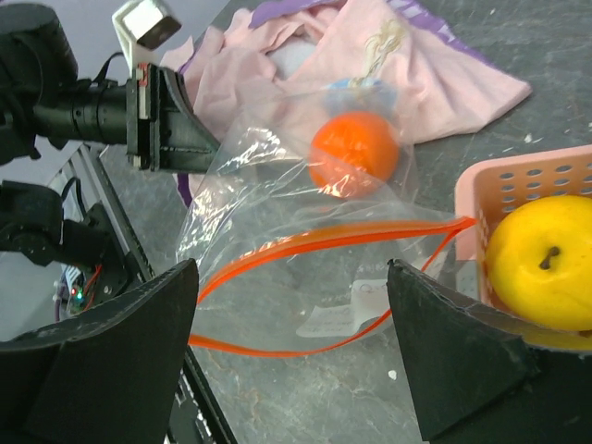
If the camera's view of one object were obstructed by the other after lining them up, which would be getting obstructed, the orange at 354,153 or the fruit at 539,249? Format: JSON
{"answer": "the orange"}
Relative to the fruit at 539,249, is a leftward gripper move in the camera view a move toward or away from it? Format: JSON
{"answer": "away from"}
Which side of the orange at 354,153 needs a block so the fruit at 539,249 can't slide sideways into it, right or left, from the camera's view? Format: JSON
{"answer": "right"}
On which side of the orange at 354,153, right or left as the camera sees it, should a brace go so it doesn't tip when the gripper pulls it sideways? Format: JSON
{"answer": "left"}
